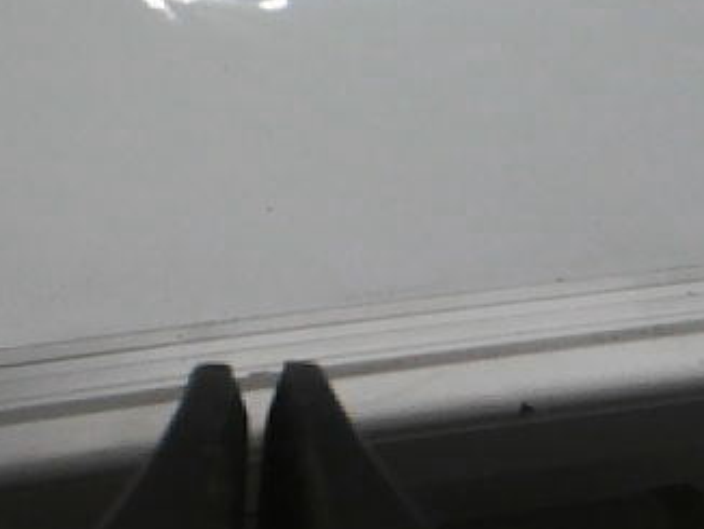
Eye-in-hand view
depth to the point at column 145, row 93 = 7.2 inches
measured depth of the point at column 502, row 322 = 7.0 inches
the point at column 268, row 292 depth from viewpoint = 7.1 inches
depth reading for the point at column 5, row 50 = 7.0 inches
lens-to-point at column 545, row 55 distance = 7.8 inches
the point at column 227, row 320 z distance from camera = 7.0 inches
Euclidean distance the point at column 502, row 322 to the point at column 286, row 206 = 1.6 inches
